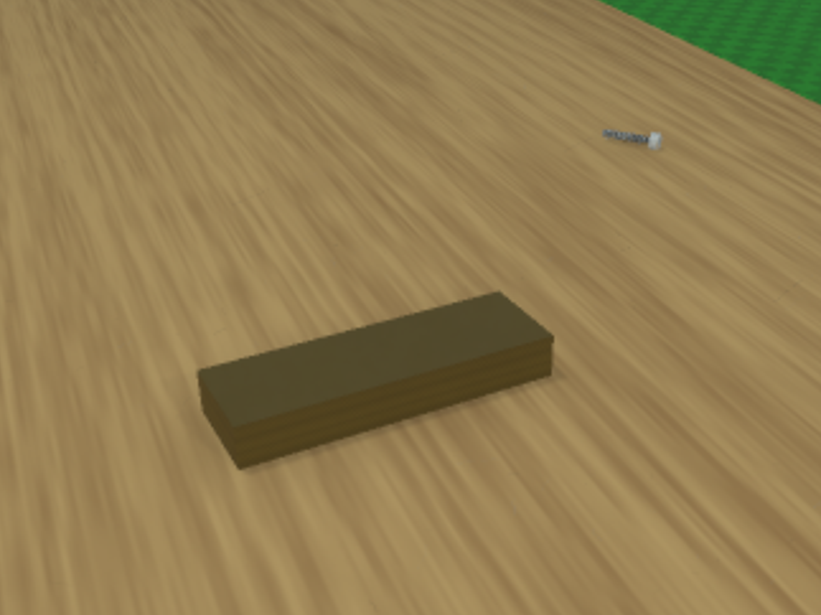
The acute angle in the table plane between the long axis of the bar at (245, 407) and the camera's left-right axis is 26°.
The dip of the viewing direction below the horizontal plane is 29°.
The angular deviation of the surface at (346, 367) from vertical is 90°.
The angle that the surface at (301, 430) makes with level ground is 90°.
